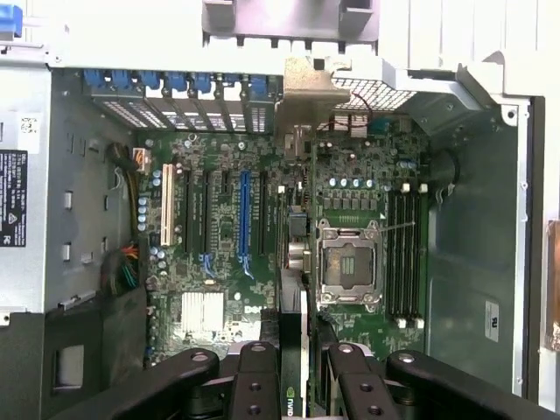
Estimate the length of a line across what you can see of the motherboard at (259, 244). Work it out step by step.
Actual size: about 30.5 cm
Edges: (149, 251), (426, 235)
Size in pixels = sqrt((426 - 149)^2 + (251 - 235)^2) = 277 px
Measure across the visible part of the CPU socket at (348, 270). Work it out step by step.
Actual size: about 8.3 cm
Edges: (348, 303), (349, 228)
Size in pixels = sqrt((349 - 348)^2 + (303 - 228)^2) = 75 px
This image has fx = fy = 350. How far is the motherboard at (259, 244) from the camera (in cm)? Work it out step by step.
Depth = focal length * actual size / size in pixels = 350 * 30.5 / 277 = 38.5 cm
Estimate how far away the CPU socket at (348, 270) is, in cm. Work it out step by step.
Depth = focal length * actual size / size in pixels = 350 * 8.3 / 75 = 38.7 cm
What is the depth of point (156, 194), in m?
0.37
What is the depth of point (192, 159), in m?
0.38
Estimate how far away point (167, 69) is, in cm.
22.8
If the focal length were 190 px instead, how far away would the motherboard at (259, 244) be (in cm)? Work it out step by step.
Depth = focal length * actual size / size in pixels = 190 * 30.5 / 277 = 20.9 cm
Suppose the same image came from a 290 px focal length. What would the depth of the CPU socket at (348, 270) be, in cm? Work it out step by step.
Depth = focal length * actual size / size in pixels = 290 * 8.3 / 75 = 32.1 cm
